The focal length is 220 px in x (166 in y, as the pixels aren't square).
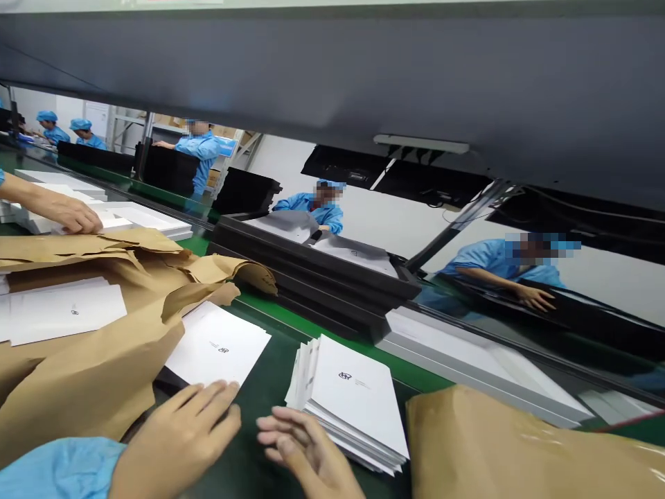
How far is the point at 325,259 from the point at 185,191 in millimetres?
1694

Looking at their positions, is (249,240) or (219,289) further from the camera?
(249,240)

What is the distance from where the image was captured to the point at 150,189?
1.422m

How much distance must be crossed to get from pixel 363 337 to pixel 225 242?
1.407 feet

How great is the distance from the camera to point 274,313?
1.712ft

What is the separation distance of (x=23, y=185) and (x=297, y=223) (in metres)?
0.611

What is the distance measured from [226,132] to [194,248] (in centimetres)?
223.7

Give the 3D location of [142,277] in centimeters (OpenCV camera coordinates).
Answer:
(-40.0, 8.9, 36.8)

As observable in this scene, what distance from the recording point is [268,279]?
1.567ft

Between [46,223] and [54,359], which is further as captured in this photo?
[46,223]

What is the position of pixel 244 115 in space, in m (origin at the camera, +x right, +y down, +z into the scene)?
(-0.443, -1.009, 1.114)

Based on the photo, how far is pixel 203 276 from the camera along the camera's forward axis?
37.8 centimetres

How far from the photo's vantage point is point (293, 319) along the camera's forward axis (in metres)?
0.530

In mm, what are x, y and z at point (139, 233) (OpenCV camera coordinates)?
(-434, -49, 386)

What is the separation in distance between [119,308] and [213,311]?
17.2 centimetres

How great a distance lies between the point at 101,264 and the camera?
1.069 feet

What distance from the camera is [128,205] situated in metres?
0.630

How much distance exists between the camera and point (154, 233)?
1.386ft

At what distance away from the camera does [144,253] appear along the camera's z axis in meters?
0.444

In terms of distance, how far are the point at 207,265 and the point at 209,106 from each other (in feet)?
4.807
